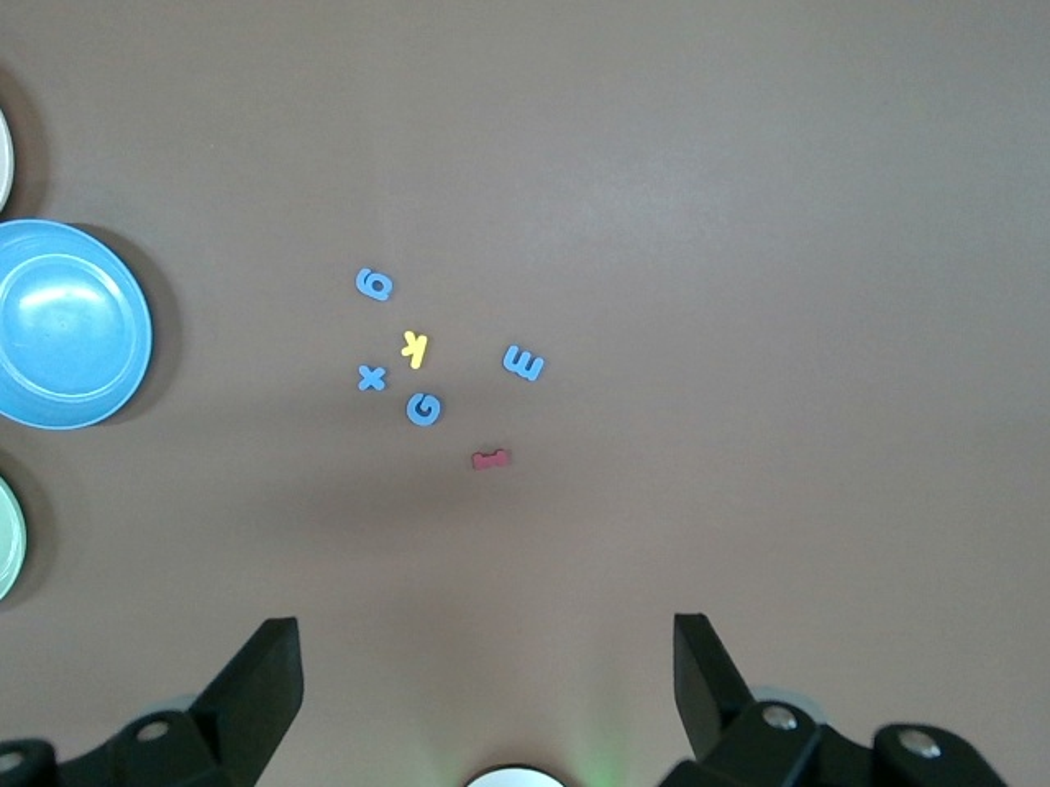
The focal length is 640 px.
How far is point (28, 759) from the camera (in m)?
0.10
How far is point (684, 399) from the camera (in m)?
0.63
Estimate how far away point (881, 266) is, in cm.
60.5
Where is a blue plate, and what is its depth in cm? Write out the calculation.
Pixel: (74, 312)
Edge pixels: (76, 230), (76, 427)
Apparent span = 427 - 230 = 197 px
Physical span ≈ 18.8 cm
Depth = focal length * physical span / apparent span = 640 * 18.8 / 197 = 61.1 cm
